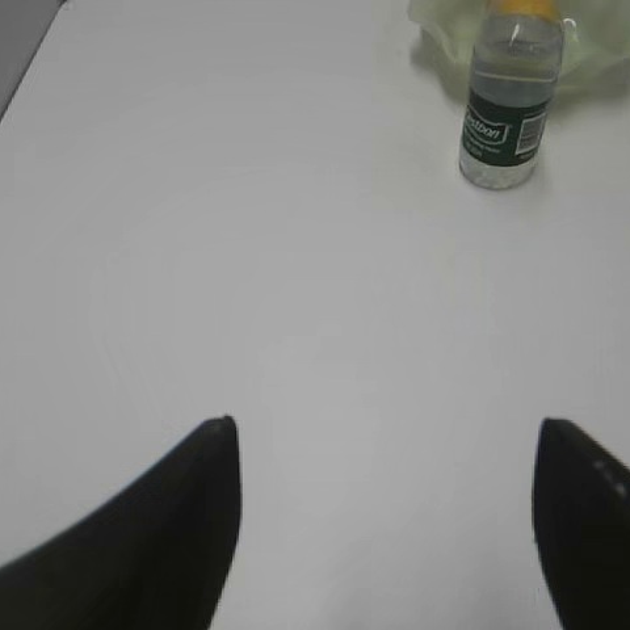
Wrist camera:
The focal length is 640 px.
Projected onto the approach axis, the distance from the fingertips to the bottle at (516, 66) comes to 333 mm.
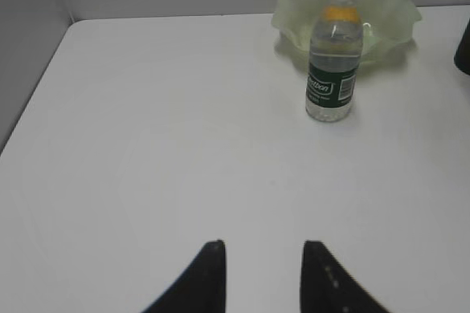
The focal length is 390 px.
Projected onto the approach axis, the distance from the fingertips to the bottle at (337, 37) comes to 341 mm.
